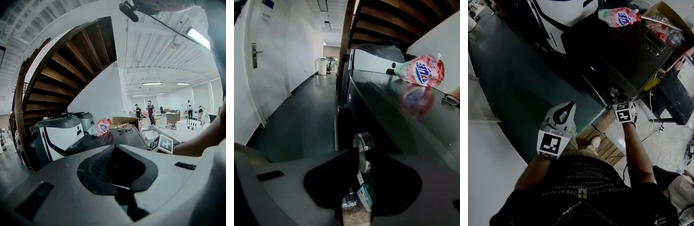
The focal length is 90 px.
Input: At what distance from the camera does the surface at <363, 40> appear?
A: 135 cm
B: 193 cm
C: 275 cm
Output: A
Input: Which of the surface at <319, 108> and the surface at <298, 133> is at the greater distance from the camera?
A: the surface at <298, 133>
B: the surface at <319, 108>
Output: B
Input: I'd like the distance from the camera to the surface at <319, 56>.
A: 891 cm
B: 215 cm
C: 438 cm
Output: C
